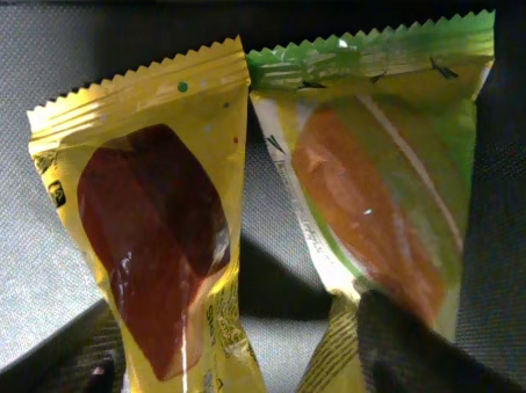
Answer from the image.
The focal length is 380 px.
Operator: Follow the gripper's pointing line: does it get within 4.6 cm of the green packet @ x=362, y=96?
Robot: no
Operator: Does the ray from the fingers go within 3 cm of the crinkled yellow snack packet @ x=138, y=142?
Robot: no
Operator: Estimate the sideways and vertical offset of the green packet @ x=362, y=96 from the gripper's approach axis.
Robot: 2.8 cm to the right; 5.4 cm up
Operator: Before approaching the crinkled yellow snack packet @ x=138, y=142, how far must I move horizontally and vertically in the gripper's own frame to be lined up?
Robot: 2.2 cm to the left; 4.5 cm up
